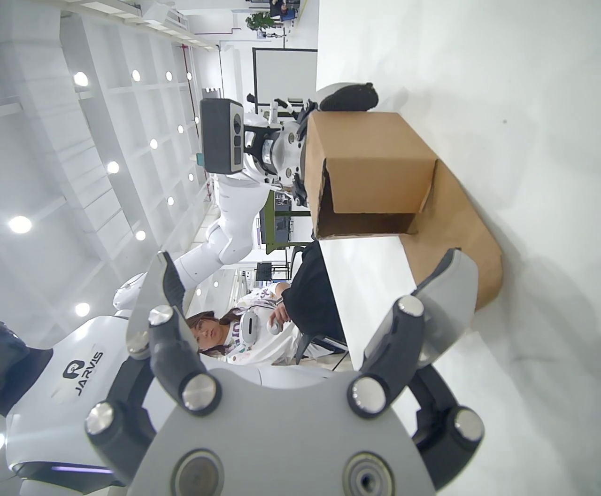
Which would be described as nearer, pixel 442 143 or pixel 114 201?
pixel 442 143

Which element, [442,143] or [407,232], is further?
[407,232]

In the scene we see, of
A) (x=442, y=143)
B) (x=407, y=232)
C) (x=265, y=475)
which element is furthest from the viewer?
(x=407, y=232)

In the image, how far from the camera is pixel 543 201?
0.293ft

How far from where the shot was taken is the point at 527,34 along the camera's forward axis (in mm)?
87

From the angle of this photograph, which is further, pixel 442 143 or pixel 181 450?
pixel 442 143

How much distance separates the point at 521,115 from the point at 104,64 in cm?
592.4

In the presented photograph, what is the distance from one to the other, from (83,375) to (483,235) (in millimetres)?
549

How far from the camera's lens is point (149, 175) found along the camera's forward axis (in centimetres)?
489.5

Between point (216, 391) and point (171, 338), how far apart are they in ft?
0.08

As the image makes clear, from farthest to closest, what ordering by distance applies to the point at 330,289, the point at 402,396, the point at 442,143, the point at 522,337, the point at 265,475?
the point at 330,289
the point at 402,396
the point at 442,143
the point at 522,337
the point at 265,475

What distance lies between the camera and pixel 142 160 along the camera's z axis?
4.71 meters

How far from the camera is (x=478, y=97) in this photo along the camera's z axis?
0.12 m

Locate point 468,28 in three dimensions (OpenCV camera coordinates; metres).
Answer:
(0.097, -0.118, 0.120)

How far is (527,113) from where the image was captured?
0.09 m

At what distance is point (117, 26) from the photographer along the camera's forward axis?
362.0cm

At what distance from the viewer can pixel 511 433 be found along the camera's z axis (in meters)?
0.10

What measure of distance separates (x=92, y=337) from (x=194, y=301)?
5.49m

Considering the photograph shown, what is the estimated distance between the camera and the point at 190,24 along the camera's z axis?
4.77m

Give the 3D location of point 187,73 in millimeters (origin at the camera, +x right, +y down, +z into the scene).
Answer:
(-2943, -4113, 5618)

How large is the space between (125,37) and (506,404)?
6.35m

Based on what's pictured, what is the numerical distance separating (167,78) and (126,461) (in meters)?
7.00

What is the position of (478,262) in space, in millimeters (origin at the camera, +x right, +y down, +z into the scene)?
(100, 17, 123)
